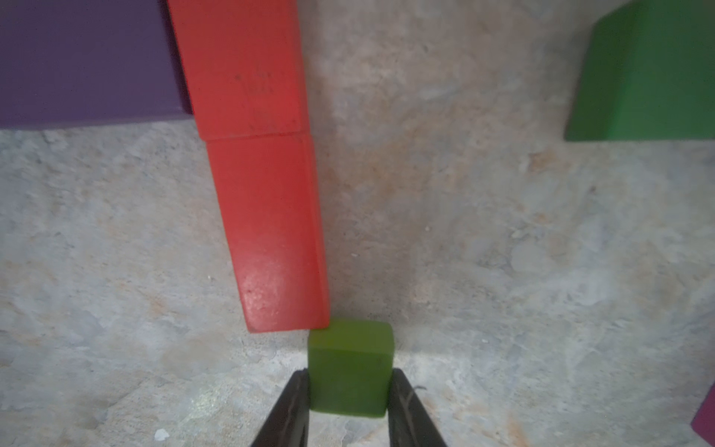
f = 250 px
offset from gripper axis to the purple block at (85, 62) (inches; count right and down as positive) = (-2.7, -3.8)
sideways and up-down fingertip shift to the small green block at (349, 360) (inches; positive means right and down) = (+0.0, -0.5)
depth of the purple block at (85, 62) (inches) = 2.5
